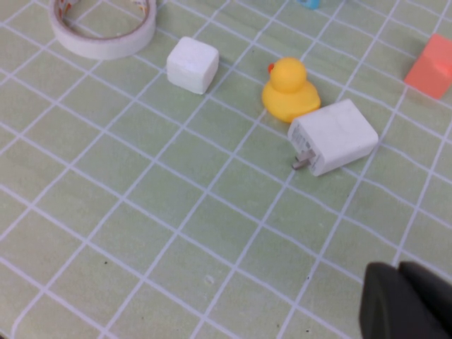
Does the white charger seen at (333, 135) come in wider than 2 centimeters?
yes
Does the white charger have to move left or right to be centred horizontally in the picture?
left
